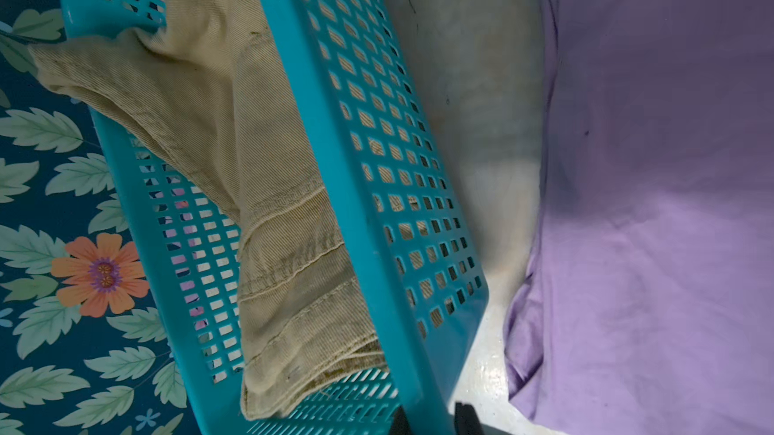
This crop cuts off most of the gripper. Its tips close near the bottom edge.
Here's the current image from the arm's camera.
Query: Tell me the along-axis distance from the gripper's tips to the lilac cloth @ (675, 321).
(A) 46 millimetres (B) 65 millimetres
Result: (A) 46 millimetres
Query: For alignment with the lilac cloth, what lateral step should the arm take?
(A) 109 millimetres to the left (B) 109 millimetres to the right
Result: (B) 109 millimetres to the right
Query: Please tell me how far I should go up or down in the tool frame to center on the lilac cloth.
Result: 3 millimetres up
